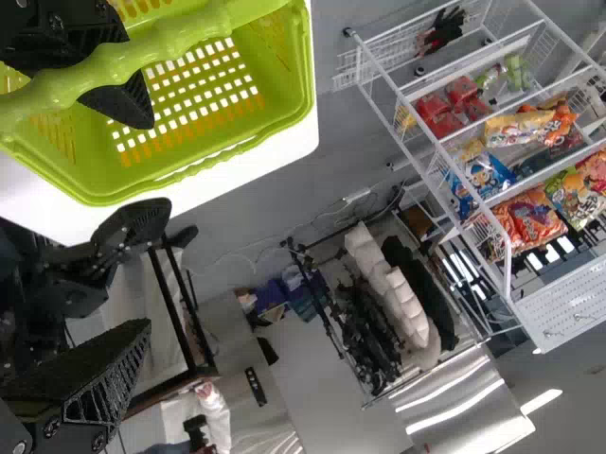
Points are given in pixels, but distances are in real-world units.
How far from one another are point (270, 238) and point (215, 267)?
535mm

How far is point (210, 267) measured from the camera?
318.2 cm

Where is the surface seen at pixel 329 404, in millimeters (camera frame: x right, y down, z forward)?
(345, 2260, 4615)

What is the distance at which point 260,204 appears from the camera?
8.859 feet

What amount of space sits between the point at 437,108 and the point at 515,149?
46.7 cm

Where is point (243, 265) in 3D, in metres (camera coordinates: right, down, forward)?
(-0.542, 0.389, 3.457)

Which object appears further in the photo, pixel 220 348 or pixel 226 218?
pixel 220 348

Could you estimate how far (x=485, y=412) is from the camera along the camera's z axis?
3.294 m

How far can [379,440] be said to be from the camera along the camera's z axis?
4.438 m

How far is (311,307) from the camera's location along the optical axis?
4.221 metres

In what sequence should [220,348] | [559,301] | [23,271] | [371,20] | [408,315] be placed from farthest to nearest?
[220,348] > [408,315] > [371,20] > [559,301] > [23,271]

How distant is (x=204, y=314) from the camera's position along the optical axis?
3710 mm

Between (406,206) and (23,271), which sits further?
(406,206)

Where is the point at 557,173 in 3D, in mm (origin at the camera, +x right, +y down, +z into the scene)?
(1007, -197, 1456)

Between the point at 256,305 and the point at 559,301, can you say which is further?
the point at 256,305

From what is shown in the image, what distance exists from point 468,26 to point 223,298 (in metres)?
3.076

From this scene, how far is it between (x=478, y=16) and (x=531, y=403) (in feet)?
15.474

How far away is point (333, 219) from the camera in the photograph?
11.410ft

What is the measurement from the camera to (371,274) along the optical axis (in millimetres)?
3233

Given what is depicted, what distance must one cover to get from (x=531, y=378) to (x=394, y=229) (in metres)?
3.846

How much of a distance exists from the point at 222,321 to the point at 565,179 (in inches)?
123.27

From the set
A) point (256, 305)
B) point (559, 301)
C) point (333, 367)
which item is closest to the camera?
point (559, 301)

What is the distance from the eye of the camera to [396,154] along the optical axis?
299.1cm
